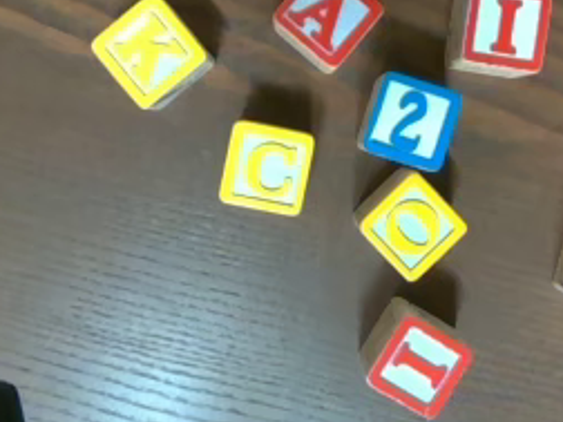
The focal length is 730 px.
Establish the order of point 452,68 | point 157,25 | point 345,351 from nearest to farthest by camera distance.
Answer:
point 157,25
point 452,68
point 345,351

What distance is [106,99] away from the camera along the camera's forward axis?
286mm

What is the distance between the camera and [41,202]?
0.29m

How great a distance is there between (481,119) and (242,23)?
10.2 centimetres

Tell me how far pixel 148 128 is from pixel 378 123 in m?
0.09

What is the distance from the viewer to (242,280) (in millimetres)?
294

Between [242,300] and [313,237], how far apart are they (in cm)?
3.8

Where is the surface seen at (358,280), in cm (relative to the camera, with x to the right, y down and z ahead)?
(3.2, 2.8, 29.4)

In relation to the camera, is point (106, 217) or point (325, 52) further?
point (106, 217)

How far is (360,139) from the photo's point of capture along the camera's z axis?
0.26 metres

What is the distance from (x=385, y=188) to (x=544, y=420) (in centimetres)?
12.4

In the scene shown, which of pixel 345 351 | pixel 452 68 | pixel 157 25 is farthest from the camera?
pixel 345 351

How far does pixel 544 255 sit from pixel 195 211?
14.3cm

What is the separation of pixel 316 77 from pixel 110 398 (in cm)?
15.3

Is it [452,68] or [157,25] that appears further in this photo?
[452,68]

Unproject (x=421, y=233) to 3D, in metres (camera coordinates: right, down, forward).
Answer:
(0.051, 0.008, 0.262)

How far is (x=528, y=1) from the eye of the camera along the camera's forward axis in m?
0.25

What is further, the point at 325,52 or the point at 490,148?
the point at 490,148

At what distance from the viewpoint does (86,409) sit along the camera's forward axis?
0.987ft

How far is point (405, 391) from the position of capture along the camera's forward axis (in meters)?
0.27

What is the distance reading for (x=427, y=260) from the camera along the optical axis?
26.3cm

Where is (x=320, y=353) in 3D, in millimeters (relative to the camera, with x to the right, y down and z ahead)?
(16, 58, 298)

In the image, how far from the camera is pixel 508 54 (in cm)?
25.4
